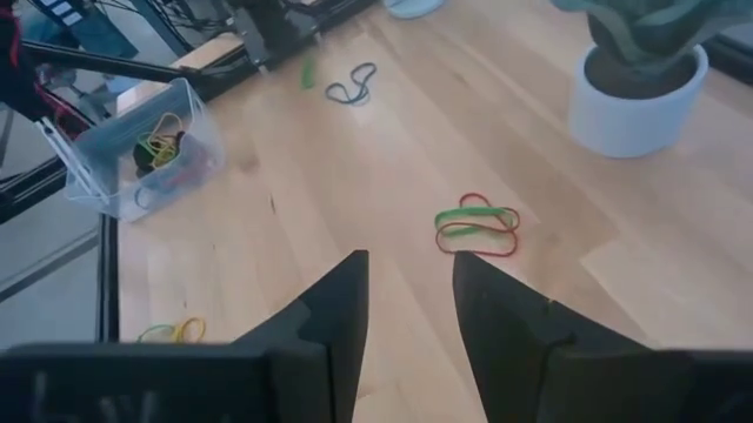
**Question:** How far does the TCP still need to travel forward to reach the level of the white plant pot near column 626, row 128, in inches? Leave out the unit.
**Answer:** 9.7

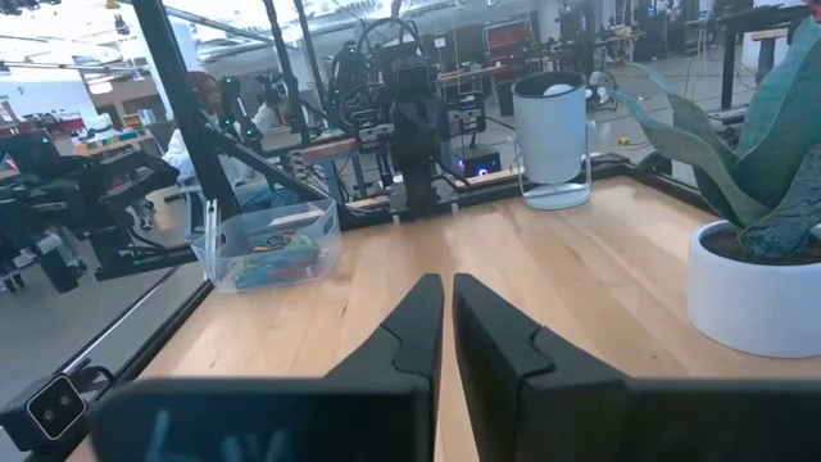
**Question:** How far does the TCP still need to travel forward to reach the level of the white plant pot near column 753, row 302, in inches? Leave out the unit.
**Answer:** 6.5

